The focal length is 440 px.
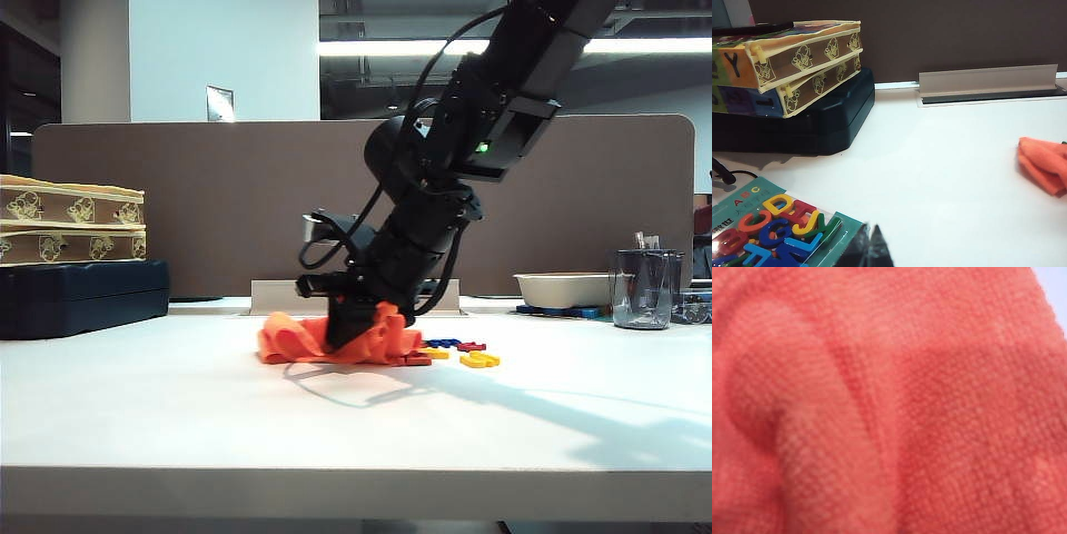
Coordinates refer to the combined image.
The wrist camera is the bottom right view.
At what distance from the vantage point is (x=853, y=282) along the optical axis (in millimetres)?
113

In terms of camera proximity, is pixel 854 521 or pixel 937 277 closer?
pixel 854 521

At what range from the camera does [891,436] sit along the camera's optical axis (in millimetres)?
109

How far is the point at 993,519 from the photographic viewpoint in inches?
4.01

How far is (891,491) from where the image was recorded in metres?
0.107

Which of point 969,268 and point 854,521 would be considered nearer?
point 854,521

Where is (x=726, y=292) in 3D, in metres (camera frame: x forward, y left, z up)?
(0.105, 0.039, 0.026)

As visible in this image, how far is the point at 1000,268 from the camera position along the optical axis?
0.112 metres

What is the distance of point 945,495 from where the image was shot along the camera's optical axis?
0.345 ft

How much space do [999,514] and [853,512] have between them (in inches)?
1.33

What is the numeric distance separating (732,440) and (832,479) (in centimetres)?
2.9

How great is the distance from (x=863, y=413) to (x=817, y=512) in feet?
0.086

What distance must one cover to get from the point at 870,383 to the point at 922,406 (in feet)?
0.047

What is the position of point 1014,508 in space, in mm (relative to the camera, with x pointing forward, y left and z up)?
(100, -28, -24)

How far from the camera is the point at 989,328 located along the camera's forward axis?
0.109 m

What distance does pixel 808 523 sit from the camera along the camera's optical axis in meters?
0.093
